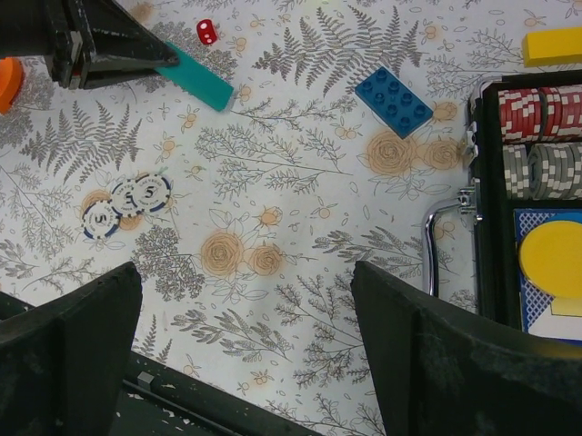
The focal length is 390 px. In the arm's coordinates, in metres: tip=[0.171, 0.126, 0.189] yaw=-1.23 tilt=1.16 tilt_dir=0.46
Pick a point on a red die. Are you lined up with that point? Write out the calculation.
Red die: pixel (205, 29)
Spot straight below the gripper: (312, 302)
Offset right in the image ≈ -0.093 m
Offset up in the image ≈ 0.278 m
Image right, in the arm's axes = (cos(yaw), sin(yaw)) = (cos(-1.23), sin(-1.23)) = (0.334, -0.942)
Image up, in the arm's axes = (-sin(yaw), cos(yaw)) = (0.942, 0.334)
Move = offset right * image right + offset up * image up = -0.093 * (0.334, -0.942) + 0.278 * (0.942, 0.334) = (0.231, 0.180) m
Target = tip + move = (0.171, 0.126) + (0.231, 0.180) = (0.402, 0.306) m
Length of the move = sqrt(0.231^2 + 0.180^2) = 0.293 m
Lined up (within 0.02 m)? 0.293 >= 0.02, so no
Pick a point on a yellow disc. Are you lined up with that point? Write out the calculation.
Yellow disc: pixel (566, 258)
Spot straight below the gripper: (312, 302)
Offset right in the image ≈ 0.169 m
Offset up in the image ≈ 0.022 m
Image right, in the arm's axes = (cos(yaw), sin(yaw)) = (cos(-1.23), sin(-1.23)) = (0.334, -0.942)
Image up, in the arm's axes = (-sin(yaw), cos(yaw)) = (0.942, 0.334)
Move = offset right * image right + offset up * image up = 0.169 * (0.334, -0.942) + 0.022 * (0.942, 0.334) = (0.077, -0.152) m
Target = tip + move = (0.171, 0.126) + (0.077, -0.152) = (0.248, -0.026) m
Length of the move = sqrt(0.077^2 + (-0.152)^2) = 0.170 m
Lined up (within 0.02 m)? 0.170 >= 0.02, so no
